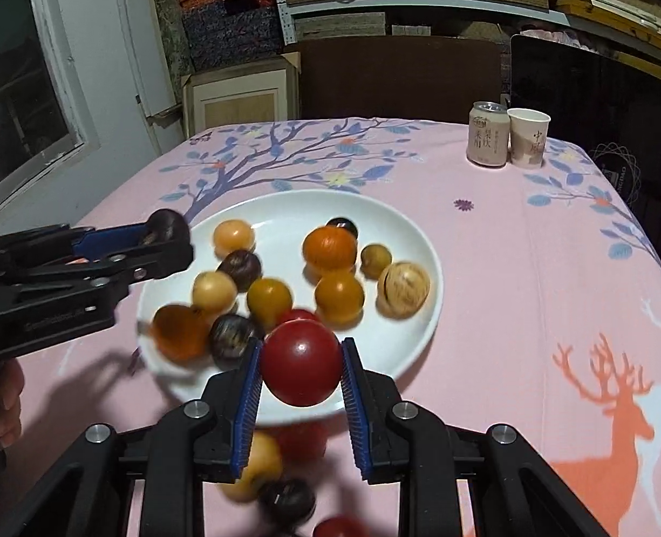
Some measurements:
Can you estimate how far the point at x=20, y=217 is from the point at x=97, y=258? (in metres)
1.272

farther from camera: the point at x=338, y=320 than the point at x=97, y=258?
yes

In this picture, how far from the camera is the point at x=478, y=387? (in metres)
0.209

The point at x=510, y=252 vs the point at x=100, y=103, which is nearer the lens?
point at x=510, y=252

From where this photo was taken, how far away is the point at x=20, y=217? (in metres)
0.855

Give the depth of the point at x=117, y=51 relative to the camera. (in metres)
1.031

